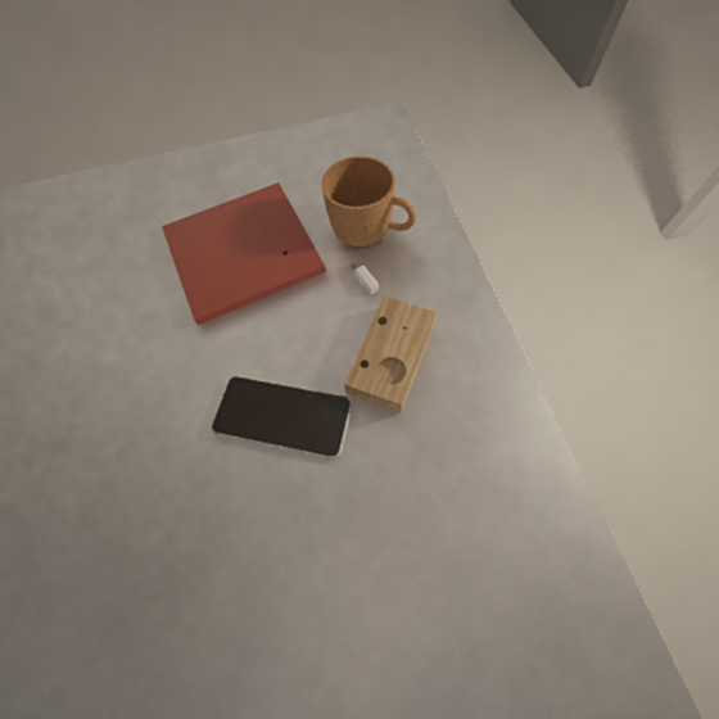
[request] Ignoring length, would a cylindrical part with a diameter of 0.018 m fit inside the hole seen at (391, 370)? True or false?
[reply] True
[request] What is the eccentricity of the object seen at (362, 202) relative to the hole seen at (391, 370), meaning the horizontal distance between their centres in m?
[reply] About 0.244 m
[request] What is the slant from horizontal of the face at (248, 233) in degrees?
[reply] About 0 deg
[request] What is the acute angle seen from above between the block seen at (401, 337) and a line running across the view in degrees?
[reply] About 68 deg
